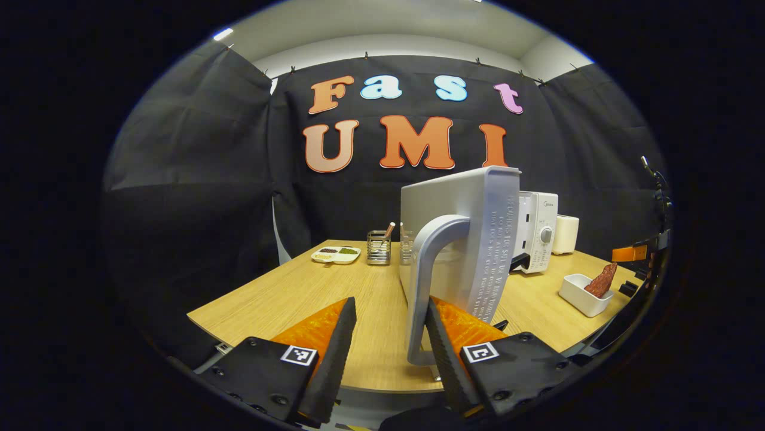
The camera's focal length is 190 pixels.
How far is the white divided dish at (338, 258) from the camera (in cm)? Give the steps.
Physical size ≈ 17.6 cm
Opposite edges: (311, 255), (359, 255)
Size in pixels = 359 − 311 = 48 px
Depth = focal length × physical size ÷ size in pixels = 190 × 17.6 ÷ 48 = 69.7 cm
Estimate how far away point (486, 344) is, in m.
0.061
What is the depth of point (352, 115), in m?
0.856
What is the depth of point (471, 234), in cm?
11.7
